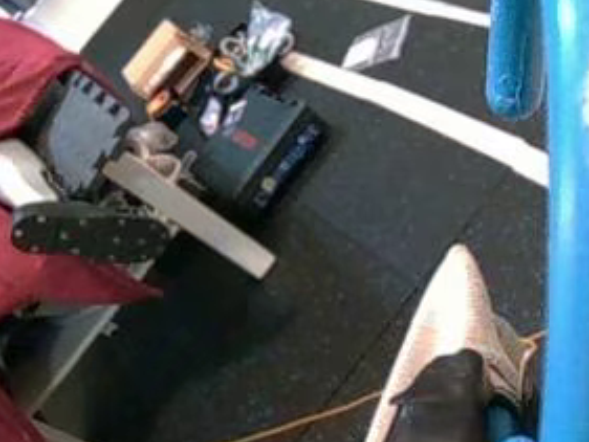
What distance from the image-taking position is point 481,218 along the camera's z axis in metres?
1.129

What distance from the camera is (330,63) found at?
1.647m

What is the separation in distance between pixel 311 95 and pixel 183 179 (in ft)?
0.993

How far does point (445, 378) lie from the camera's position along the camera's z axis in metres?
0.080

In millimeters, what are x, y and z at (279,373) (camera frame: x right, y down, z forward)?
(-19, 229, 1259)

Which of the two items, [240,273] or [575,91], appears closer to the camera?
[575,91]

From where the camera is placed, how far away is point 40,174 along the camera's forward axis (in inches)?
43.86

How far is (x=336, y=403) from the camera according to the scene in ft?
3.734

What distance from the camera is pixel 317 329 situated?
1250mm

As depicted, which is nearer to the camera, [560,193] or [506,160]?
[560,193]

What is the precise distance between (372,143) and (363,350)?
398mm

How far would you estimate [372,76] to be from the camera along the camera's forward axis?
1.515m

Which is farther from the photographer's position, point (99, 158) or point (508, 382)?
point (99, 158)

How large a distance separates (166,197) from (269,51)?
549 mm

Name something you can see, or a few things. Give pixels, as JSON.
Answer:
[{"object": "blue hanger", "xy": [585, 227]}]

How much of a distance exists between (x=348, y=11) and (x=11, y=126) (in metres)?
0.742

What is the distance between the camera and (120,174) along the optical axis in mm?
1229

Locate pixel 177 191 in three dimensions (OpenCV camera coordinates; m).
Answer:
(-0.171, -0.042, 1.307)
